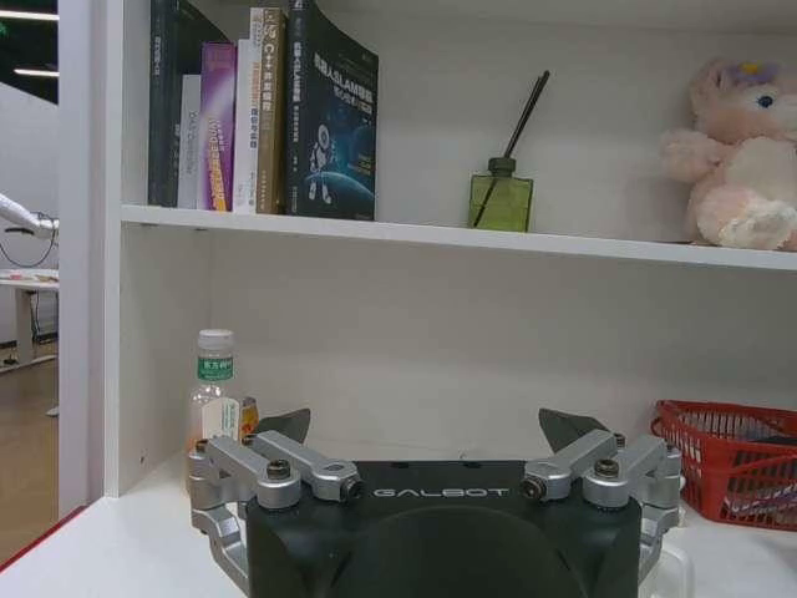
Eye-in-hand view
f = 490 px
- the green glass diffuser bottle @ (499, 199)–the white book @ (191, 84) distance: 43.0 centimetres
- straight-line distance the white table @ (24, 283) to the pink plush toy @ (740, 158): 339.2 centimetres
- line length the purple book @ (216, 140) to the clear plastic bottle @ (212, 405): 31.6 centimetres
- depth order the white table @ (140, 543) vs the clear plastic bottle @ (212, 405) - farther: the clear plastic bottle
